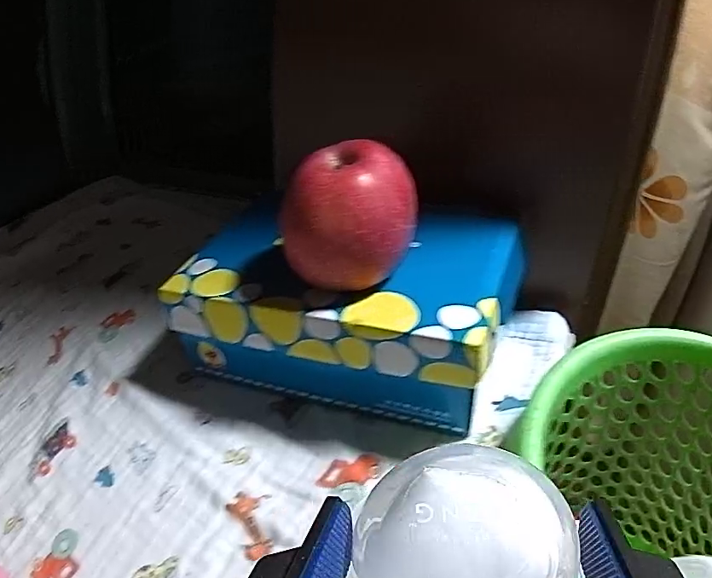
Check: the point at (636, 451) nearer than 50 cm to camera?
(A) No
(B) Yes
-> (B)
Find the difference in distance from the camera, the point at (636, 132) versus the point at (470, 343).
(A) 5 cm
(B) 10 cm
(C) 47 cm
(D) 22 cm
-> (A)
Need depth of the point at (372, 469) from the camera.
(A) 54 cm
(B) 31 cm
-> (B)
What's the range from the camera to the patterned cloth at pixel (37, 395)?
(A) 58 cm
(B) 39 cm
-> (B)
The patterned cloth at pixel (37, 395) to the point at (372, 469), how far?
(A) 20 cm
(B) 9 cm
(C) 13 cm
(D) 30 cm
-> (D)
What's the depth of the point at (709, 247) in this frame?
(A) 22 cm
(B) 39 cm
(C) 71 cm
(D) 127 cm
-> (C)
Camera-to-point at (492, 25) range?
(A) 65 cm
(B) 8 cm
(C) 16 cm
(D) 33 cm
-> (D)
